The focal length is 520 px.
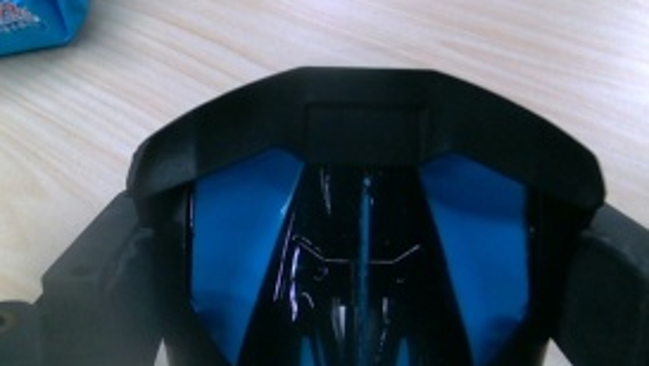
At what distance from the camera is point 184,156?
0.252 ft

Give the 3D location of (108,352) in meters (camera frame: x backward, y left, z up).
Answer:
(-0.067, 0.029, -0.022)

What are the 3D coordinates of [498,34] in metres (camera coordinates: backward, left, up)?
(-0.260, -0.086, 0.074)

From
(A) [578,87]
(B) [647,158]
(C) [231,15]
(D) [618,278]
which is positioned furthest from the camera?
(C) [231,15]

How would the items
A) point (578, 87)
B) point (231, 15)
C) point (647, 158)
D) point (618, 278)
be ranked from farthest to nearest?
1. point (231, 15)
2. point (578, 87)
3. point (647, 158)
4. point (618, 278)

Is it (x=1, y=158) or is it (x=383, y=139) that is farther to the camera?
(x=1, y=158)

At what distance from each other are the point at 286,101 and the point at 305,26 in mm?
206

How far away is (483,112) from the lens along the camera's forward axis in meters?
0.07

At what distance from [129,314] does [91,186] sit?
16.8 centimetres

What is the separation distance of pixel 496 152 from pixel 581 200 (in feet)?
0.05

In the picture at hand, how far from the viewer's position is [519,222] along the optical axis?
3.14 inches

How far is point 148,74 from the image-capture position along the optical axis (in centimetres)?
25.5

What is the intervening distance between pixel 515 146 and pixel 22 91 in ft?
0.84

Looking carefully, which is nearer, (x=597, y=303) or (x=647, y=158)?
(x=597, y=303)

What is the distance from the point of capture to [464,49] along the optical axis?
256mm

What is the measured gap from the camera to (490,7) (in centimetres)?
27.1

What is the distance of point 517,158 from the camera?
0.08 meters

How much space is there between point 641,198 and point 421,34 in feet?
0.40

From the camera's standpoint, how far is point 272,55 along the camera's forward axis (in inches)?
10.18

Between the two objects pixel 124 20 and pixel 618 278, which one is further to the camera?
pixel 124 20

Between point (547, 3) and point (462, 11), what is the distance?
4.4 cm

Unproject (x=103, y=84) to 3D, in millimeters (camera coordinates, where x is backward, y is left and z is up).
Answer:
(-253, 111, 49)

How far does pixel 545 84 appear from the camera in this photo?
242 millimetres
